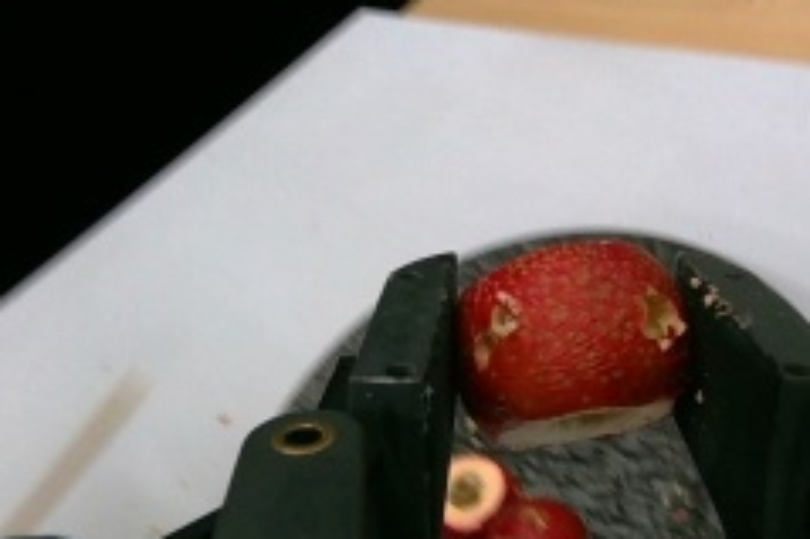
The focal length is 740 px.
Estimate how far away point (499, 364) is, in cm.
8.7
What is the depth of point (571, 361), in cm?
8.5
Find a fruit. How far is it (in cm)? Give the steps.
Location: (571, 316)
Opposite edges: (466, 357), (683, 323)
Size in the image = sqrt((683 - 466)**2 + (357 - 323)**2) = 220 px
Actual size ~ 2.7 cm
Depth = focal length * actual size / size in the image = 740 * 2.7 / 220 = 9.1 cm
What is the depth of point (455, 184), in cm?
38.9
